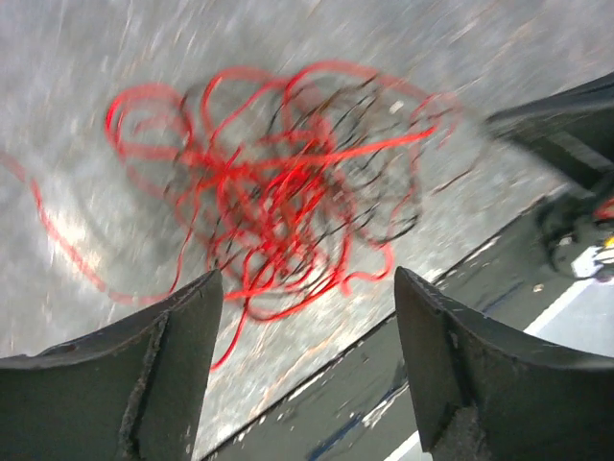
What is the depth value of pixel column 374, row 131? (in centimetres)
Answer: Around 28.5 cm
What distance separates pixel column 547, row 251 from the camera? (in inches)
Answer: Around 15.1 in
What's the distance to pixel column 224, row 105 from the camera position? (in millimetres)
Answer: Around 238 mm
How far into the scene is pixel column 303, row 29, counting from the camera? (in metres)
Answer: Around 0.252 m
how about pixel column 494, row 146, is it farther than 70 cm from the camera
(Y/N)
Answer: N
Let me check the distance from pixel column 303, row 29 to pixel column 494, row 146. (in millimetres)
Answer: Around 200 mm
